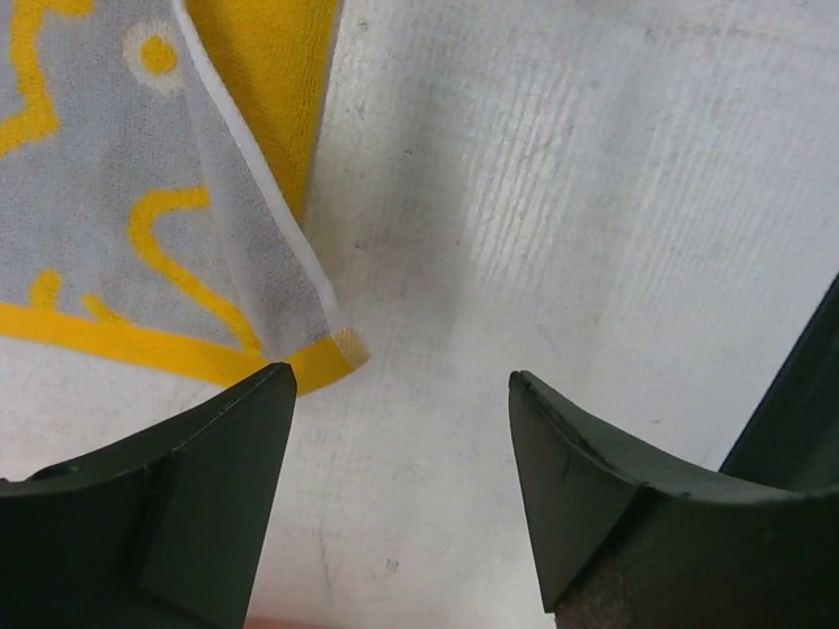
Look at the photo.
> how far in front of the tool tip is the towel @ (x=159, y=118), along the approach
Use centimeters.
7.1cm
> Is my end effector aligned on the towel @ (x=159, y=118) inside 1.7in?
No
